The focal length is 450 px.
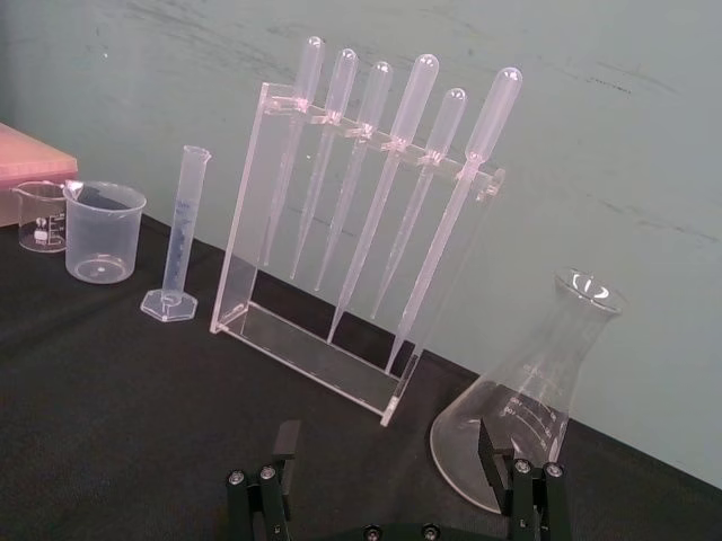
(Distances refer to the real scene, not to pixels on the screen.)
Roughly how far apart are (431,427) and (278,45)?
1.873 feet

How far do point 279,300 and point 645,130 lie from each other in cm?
47.0

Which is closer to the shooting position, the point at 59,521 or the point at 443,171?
the point at 59,521

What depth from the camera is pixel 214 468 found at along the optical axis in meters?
0.25

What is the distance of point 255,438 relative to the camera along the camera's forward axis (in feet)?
0.90

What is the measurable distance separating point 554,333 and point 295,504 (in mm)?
175

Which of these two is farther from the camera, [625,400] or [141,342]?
[625,400]

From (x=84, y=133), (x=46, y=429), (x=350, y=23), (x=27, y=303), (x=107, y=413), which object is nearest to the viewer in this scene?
(x=46, y=429)

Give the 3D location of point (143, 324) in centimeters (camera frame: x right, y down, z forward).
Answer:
(-16.6, 3.5, 33.2)

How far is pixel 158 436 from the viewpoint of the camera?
0.26 m

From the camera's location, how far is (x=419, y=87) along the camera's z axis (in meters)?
0.25

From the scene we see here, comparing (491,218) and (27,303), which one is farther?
(491,218)

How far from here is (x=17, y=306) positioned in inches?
12.13

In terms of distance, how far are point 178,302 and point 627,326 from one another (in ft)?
1.85

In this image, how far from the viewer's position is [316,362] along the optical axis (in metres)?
0.35

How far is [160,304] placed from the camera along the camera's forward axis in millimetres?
349

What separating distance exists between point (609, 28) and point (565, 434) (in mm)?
451

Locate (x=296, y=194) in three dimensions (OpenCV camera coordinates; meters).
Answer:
(-0.110, -0.133, 0.708)

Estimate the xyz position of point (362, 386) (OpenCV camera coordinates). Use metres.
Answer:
(-0.002, 0.083, 0.341)

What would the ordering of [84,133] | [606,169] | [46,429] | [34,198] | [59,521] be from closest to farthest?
[59,521] < [46,429] < [34,198] < [606,169] < [84,133]

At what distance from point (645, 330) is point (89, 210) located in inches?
25.59

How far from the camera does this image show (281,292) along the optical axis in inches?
16.80

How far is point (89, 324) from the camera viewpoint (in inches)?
12.38
